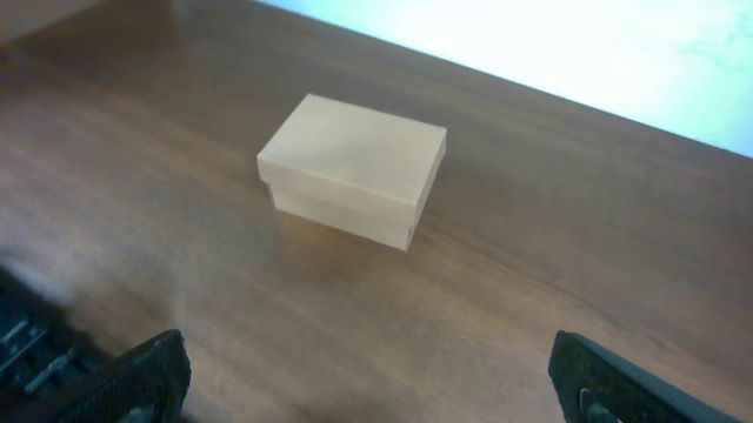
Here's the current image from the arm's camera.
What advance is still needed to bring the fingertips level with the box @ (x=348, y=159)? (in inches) 14.2 in.
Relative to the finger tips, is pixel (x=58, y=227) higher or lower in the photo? Higher.
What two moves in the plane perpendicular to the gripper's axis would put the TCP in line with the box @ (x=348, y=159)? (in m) 0.031 m left, 0.061 m down.
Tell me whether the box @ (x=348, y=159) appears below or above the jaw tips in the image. Above.
